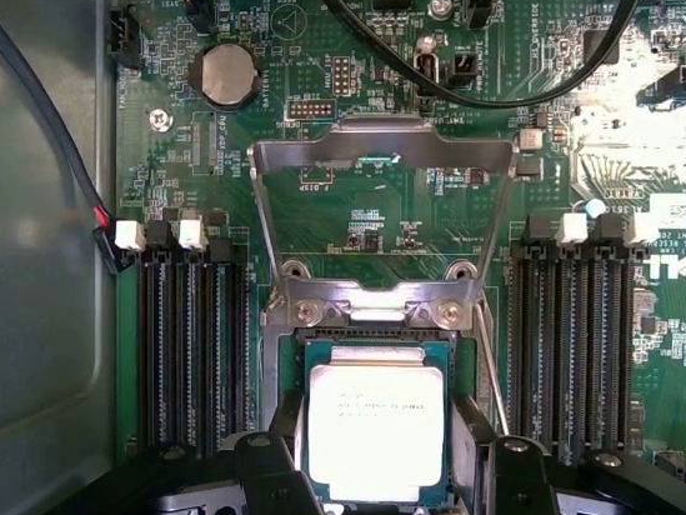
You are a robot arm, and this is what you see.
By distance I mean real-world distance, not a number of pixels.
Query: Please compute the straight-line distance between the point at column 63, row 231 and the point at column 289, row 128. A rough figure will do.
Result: ~78 mm
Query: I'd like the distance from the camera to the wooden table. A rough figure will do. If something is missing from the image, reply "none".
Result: none
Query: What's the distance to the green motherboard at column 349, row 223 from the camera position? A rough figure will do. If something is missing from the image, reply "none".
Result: ~165 mm
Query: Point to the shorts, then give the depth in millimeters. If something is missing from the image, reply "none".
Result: none
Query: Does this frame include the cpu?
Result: yes
